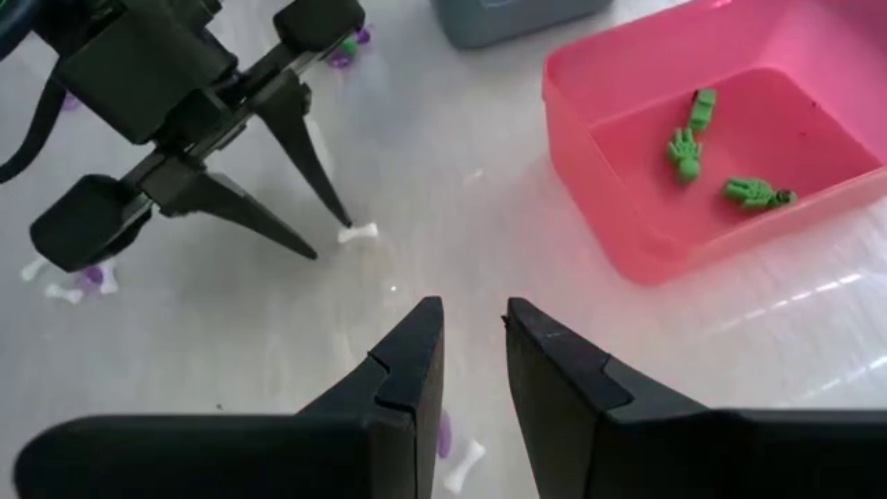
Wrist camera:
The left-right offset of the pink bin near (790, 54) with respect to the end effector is 20.8 centimeters to the right.
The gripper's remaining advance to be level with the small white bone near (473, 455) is 6.8 centimeters.
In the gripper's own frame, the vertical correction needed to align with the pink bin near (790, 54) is 7.0 centimeters up.
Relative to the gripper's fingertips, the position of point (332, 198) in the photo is higher.
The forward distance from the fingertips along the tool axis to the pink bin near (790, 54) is 20.9 centimeters.
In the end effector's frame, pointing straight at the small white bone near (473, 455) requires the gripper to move down.
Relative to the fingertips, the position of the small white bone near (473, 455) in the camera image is lower.
